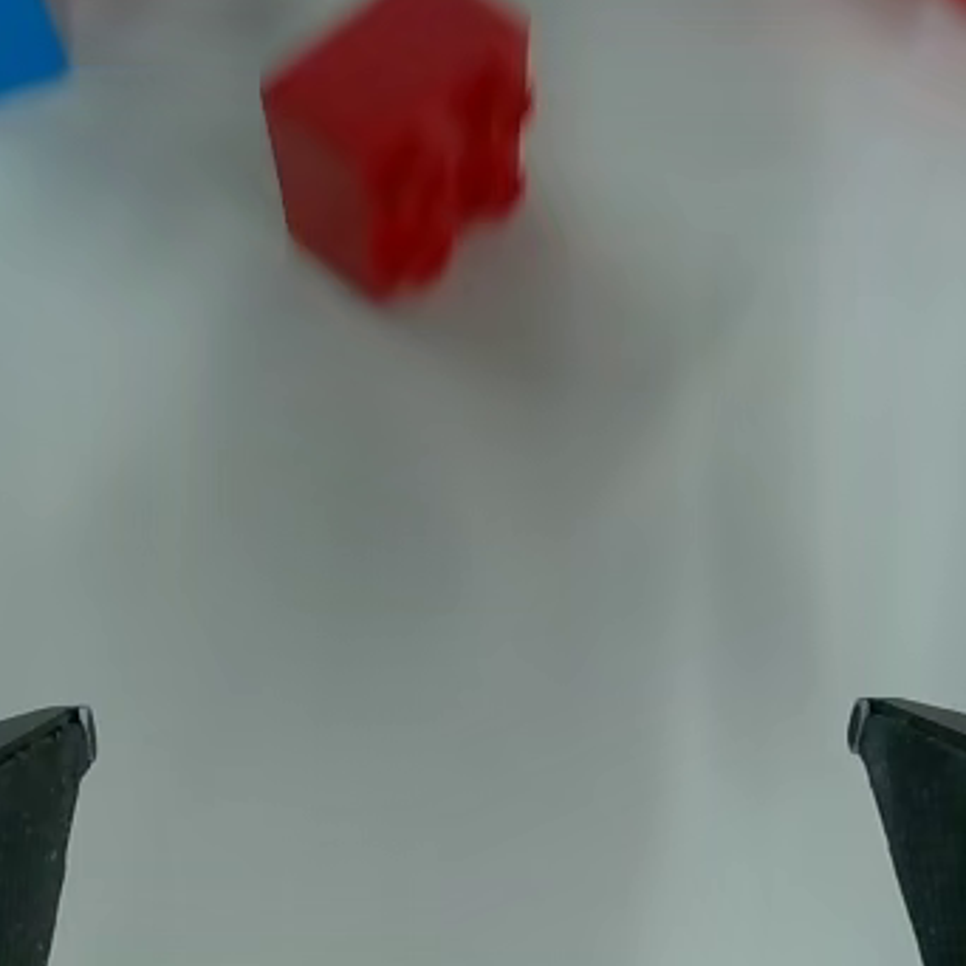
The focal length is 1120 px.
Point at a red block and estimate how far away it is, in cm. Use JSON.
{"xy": [394, 117], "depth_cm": 14.6}
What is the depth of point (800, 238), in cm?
18.0
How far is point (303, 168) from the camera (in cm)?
15.8
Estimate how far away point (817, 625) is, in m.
0.161
